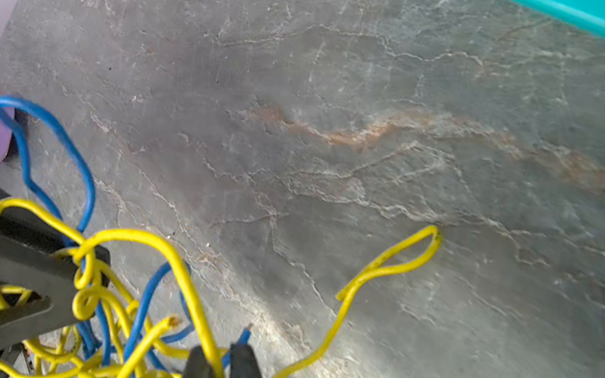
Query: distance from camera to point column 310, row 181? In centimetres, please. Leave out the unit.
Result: 22.2
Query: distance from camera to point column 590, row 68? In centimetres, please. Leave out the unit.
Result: 17.4
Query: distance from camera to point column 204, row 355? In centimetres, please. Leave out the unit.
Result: 8.8
